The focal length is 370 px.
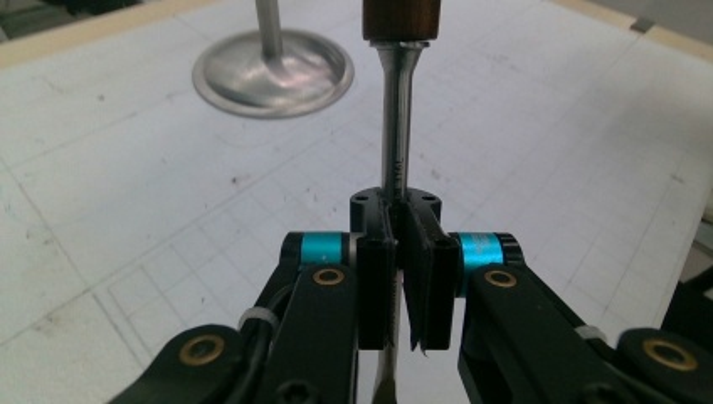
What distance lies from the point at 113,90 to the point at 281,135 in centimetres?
15.9

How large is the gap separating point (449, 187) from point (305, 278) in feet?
0.716

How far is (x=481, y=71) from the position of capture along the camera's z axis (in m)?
0.372

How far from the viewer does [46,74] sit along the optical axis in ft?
1.055

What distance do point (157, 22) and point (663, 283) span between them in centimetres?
50.5

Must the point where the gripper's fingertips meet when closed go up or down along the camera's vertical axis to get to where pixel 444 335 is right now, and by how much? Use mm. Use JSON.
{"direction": "down", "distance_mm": 21}

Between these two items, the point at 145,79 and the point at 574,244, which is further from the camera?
the point at 145,79

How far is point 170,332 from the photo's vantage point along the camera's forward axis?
19.3 cm

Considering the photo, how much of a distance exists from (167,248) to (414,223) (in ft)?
0.630

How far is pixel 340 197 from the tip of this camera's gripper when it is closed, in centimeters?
14.6

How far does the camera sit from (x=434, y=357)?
194 mm

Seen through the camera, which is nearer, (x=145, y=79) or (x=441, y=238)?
(x=441, y=238)

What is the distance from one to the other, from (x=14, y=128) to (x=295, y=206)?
229 mm

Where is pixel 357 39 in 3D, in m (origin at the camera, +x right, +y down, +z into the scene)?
(0.001, -0.176, 0.396)

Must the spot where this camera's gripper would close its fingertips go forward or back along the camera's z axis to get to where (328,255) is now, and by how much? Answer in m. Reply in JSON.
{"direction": "back", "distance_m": 0.036}

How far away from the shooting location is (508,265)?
7.6 centimetres

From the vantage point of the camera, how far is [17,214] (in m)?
0.231

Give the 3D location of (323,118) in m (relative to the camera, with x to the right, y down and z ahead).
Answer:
(-0.028, -0.071, 0.310)

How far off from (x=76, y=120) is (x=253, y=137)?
14.2cm

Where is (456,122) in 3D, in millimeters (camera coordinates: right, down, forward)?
(87, -70, 318)

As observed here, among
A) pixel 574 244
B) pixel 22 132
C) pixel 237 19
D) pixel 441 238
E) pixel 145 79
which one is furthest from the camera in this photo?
pixel 237 19

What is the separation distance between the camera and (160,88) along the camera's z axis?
1.052ft

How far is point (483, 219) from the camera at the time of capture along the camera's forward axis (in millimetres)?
254

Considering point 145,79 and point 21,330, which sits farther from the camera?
point 145,79

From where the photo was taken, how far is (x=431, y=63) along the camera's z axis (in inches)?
14.76

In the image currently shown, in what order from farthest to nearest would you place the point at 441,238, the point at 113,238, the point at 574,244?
1. the point at 574,244
2. the point at 113,238
3. the point at 441,238

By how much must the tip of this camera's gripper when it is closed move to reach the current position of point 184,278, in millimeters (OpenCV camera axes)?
(-110, 37, 99)
